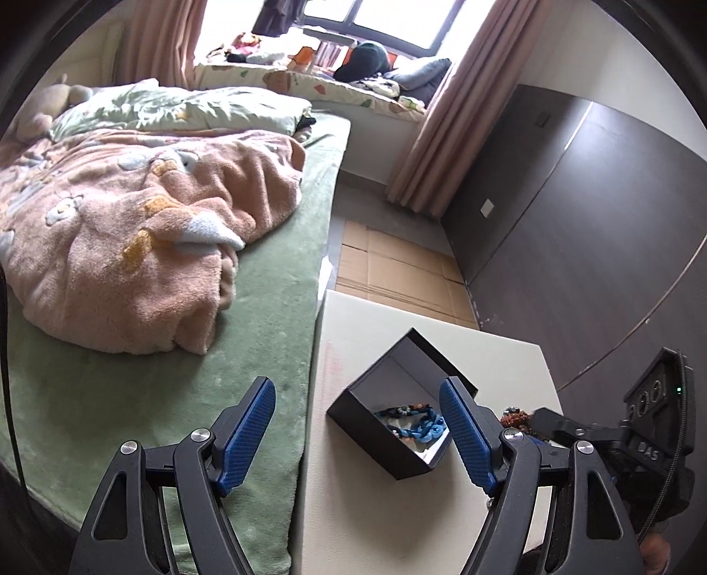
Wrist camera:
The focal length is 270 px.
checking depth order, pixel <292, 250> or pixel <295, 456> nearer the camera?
Should be pixel <295, 456>.
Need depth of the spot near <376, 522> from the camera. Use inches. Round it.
Roughly 8in from the viewpoint.
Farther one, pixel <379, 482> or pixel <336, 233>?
Pixel <336, 233> is more distant.
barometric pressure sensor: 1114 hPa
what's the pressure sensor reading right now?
1114 hPa
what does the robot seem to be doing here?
it seems to be moving small beaded or braided items into or out of an open box.
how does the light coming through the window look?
very bright, a bit washed out
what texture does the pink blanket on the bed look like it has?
fluffy
